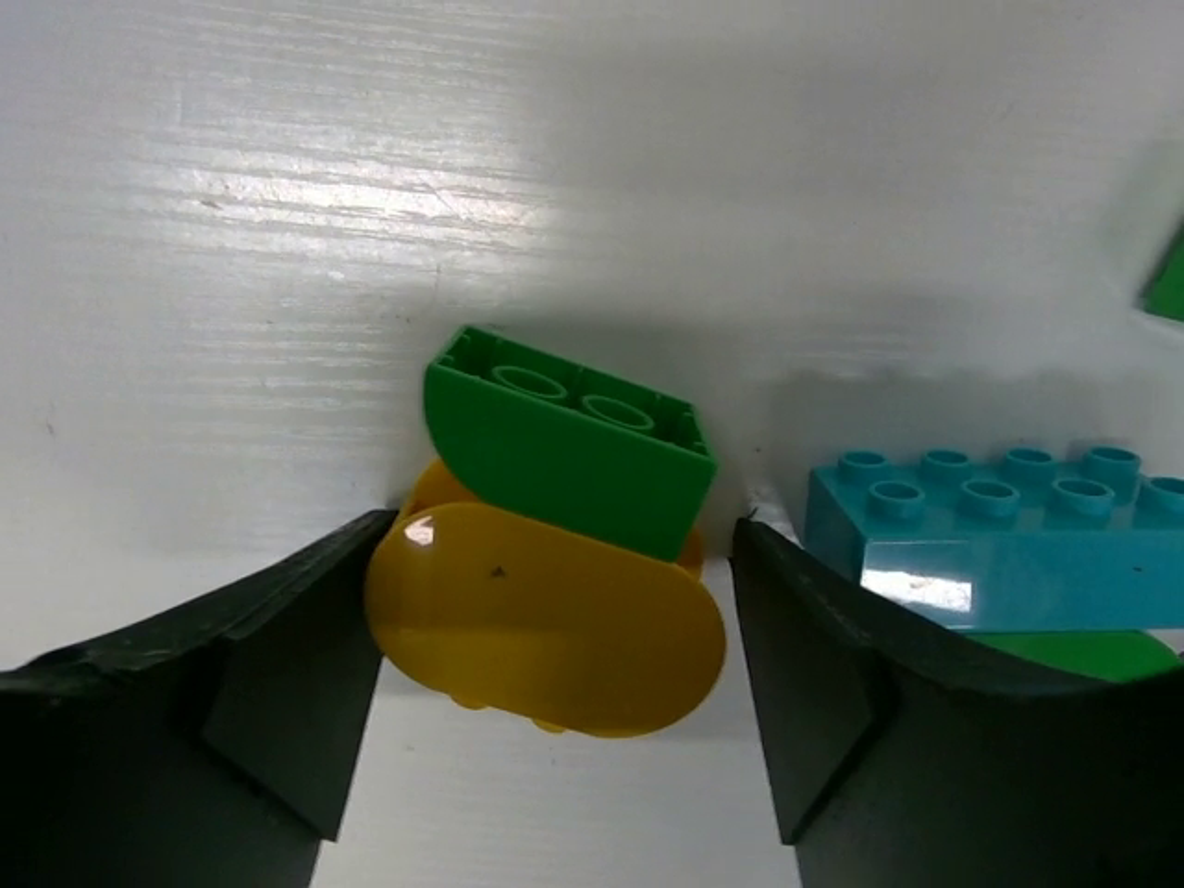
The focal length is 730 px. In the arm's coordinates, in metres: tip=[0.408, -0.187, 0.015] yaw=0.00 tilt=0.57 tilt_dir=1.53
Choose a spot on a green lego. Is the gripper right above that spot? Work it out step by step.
Green lego: pixel (565, 444)
Going straight down, the gripper lands at: (562, 531)
Gap right in the image ≈ 0.001 m
Gap up in the image ≈ 0.027 m
Image right, in the arm's axes = (cos(yaw), sin(yaw)) = (cos(0.00), sin(0.00)) = (1.000, 0.000)
Image up, in the arm's axes = (-sin(yaw), cos(yaw)) = (0.000, 1.000)
Move = gap right × image right + gap up × image up = 0.001 × (1.000, 0.000) + 0.027 × (0.000, 1.000) = (0.001, 0.027) m
New position = tip + move = (0.408, -0.187) + (0.001, 0.027) = (0.409, -0.160) m
Distance to move = √(0.001² + 0.027²) = 0.027 m
Lined up (within 0.02 m)? 0.027 ≥ 0.02, so no
